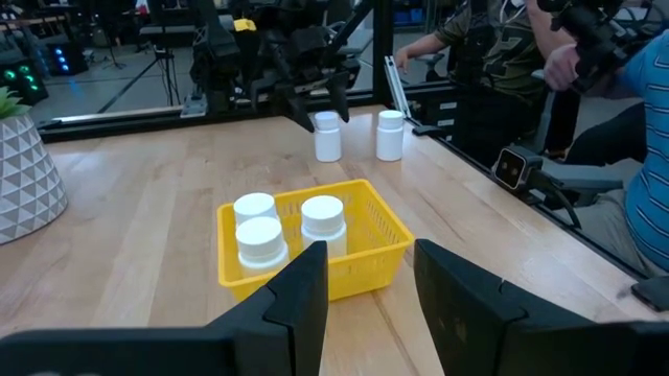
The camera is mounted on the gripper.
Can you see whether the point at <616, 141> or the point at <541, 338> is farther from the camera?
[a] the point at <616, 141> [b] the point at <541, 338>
a
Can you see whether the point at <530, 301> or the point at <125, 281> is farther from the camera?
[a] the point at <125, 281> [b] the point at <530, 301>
a
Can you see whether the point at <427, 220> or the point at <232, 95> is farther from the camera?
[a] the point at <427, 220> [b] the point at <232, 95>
b
